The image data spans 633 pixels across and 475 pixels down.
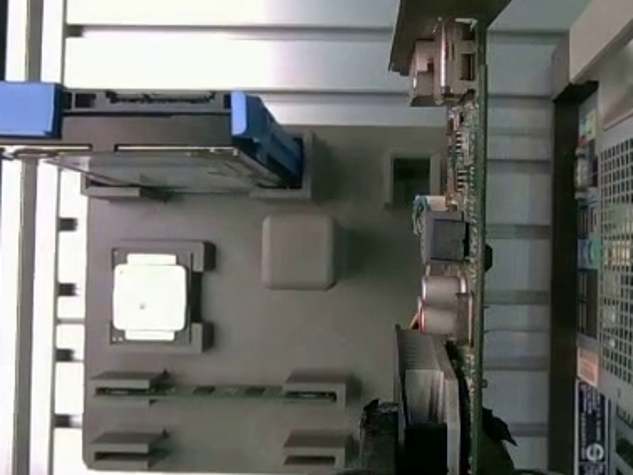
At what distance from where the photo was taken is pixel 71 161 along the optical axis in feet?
0.938

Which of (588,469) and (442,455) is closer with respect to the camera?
(442,455)

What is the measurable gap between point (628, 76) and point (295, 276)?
200mm

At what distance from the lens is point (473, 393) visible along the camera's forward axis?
12.3cm

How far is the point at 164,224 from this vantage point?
406 mm

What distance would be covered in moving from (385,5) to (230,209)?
6.15 inches

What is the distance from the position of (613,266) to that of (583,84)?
0.323 ft

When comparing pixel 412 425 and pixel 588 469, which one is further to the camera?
pixel 588 469

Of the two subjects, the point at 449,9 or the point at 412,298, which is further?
the point at 412,298

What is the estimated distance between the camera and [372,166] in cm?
39.4

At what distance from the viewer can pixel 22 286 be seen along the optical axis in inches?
16.68

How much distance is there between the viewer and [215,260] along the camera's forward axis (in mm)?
403

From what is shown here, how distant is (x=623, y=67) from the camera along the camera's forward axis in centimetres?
31.6

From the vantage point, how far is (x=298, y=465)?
1.231 feet

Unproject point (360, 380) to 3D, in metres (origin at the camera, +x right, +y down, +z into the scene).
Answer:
(0.027, 0.085, 0.393)

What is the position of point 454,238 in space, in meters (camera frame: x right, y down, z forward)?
(0.029, 0.000, 0.137)

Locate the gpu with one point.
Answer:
(466, 245)

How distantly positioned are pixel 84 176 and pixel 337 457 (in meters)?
0.205
